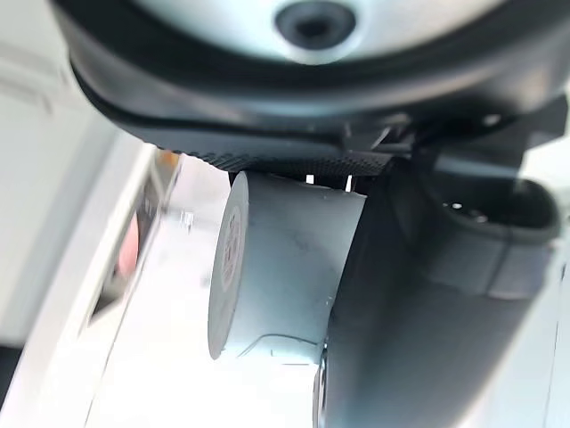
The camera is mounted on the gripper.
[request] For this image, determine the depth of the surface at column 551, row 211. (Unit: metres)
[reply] 0.047 metres
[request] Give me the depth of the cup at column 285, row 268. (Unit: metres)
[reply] 0.078 metres
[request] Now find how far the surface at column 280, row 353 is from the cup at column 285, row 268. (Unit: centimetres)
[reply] 2.5 centimetres
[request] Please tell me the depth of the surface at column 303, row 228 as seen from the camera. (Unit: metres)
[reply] 0.082 metres
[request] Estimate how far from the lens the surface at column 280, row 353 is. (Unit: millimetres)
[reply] 78 millimetres
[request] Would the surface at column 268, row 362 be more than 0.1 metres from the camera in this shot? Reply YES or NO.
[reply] NO
